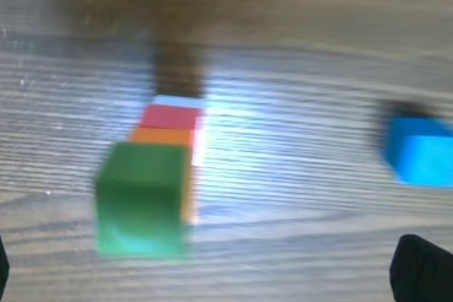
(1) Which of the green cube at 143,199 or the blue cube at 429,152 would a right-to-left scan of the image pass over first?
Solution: The blue cube.
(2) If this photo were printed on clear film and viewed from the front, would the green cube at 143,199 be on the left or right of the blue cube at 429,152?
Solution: Left.
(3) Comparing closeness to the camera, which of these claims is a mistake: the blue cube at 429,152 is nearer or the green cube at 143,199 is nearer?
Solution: The blue cube is nearer.
